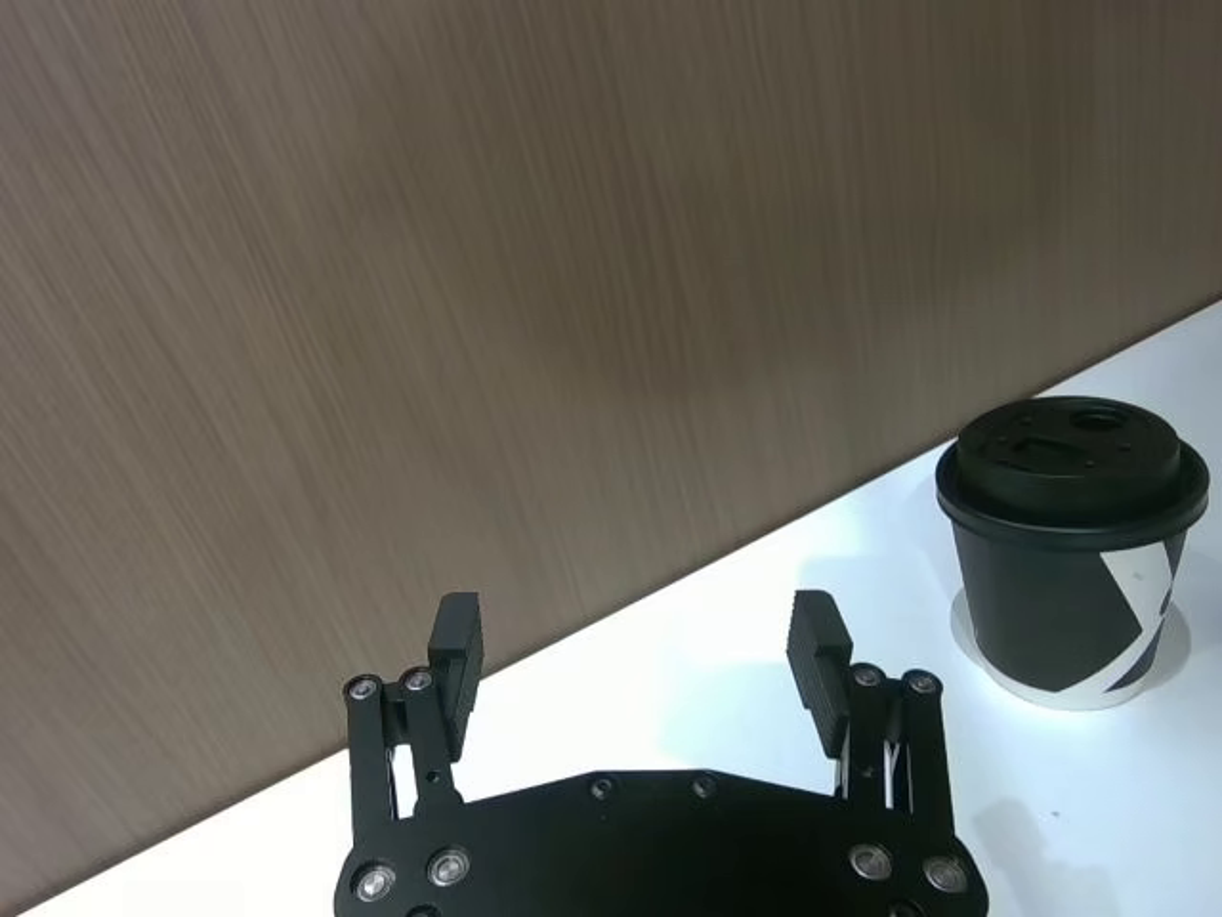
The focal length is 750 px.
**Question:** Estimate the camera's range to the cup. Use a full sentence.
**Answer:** The range from the camera to the cup is 0.256 metres.

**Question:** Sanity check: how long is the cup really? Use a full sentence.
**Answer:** From one end to the other, the cup is roughly 0.124 metres.

